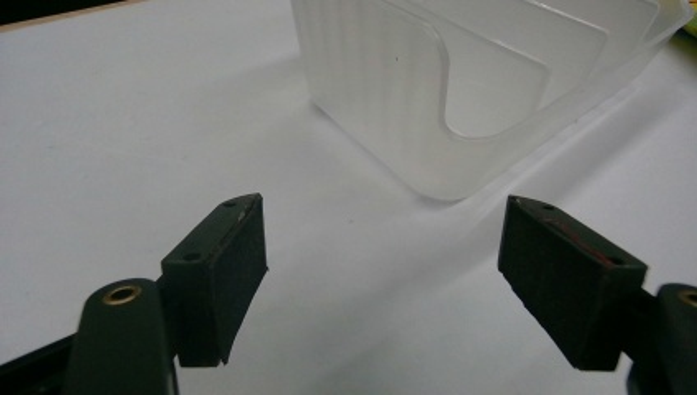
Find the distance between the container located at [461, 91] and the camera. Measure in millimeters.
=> It's roughly 246mm from the lens.
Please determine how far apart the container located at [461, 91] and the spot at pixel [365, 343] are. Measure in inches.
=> About 7.2in apart.
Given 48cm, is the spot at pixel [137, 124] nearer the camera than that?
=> yes
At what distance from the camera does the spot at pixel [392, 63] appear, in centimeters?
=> Around 14.6cm.
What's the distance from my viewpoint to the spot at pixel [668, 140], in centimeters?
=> I'd say 22.4cm.
